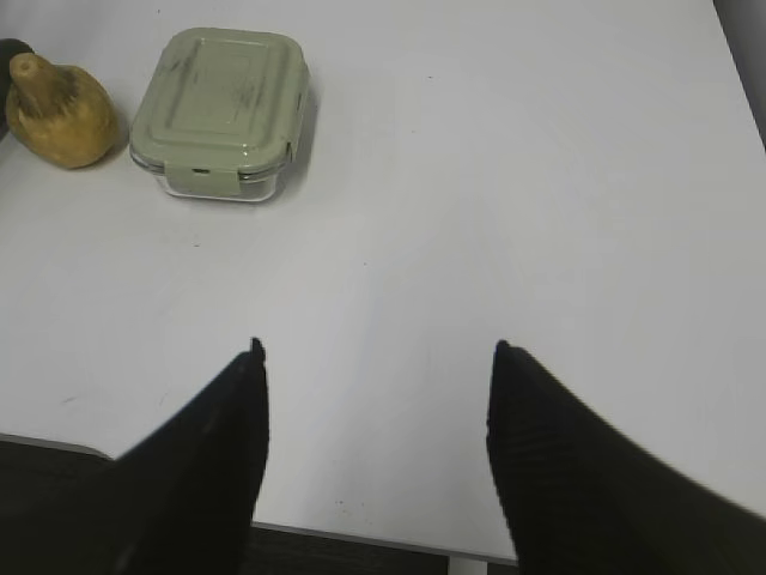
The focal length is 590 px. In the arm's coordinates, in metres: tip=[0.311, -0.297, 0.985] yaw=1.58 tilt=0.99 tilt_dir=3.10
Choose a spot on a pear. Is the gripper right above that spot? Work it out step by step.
Pear: pixel (58, 109)
Where the gripper would land: (340, 543)
Offset right in the picture ≈ -0.192 m
Offset up in the picture ≈ 0.251 m
Picture right, in the arm's axes = (cos(yaw), sin(yaw)) = (cos(1.58), sin(1.58)) = (-0.009, 1.000)
Picture up, in the arm's axes = (-sin(yaw), cos(yaw)) = (-1.000, -0.009)
Move = offset right × picture right + offset up × picture up = -0.192 × (-0.009, 1.000) + 0.251 × (-1.000, -0.009) = (-0.249, -0.194) m
Target = tip + move = (0.311, -0.297) + (-0.249, -0.194) = (0.062, -0.491) m
Distance to move = √((-0.249)² + (-0.194)²) = 0.316 m
Lined up (within 0.02 m)? 0.316 ≥ 0.02, so no
